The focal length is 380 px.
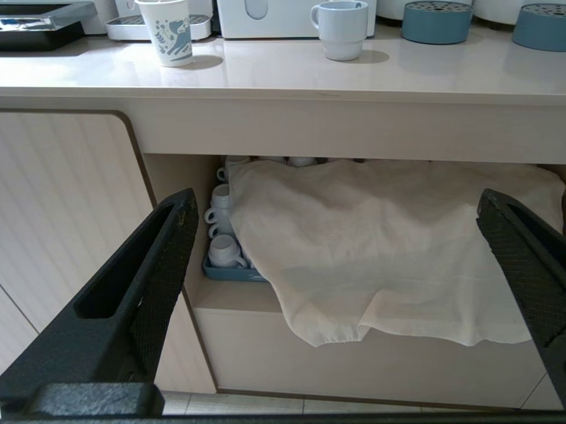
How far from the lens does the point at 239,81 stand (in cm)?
54.3

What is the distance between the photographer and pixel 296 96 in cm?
51.6

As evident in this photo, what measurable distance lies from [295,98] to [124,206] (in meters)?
0.357

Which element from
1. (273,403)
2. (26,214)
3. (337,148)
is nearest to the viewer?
(337,148)

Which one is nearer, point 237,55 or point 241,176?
point 237,55

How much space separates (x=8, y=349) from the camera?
3.524 ft

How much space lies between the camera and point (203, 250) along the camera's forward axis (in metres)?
0.899

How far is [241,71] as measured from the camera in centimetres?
57.4

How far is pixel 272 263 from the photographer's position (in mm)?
824

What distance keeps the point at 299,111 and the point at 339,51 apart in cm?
13.7

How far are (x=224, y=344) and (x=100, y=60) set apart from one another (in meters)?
0.654

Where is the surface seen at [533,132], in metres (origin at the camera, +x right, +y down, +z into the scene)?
(0.344, -0.110, 0.504)

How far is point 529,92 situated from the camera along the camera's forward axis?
0.476 meters

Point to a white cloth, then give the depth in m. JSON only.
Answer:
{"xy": [394, 247], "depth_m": 0.782}

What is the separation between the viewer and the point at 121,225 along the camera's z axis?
0.702 meters

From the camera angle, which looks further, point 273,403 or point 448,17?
point 273,403

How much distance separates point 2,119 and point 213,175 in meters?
0.424

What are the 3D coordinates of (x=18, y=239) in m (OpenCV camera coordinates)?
(-0.512, 0.054, 0.771)
